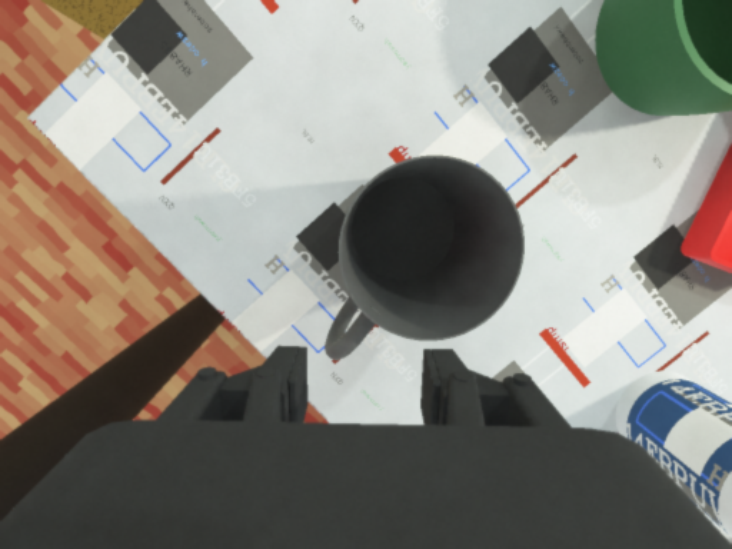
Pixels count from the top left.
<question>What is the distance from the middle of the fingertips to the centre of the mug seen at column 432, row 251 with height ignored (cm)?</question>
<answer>4.5cm</answer>
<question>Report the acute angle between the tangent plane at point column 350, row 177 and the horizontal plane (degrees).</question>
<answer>0°</answer>
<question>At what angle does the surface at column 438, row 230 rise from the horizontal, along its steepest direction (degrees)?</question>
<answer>0°</answer>
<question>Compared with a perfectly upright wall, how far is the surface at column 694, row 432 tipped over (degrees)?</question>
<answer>0°</answer>
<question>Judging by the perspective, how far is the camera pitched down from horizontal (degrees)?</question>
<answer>79°</answer>
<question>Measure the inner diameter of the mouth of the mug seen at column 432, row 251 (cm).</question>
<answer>8.6cm</answer>
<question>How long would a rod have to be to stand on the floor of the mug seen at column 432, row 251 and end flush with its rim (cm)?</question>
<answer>11.2cm</answer>
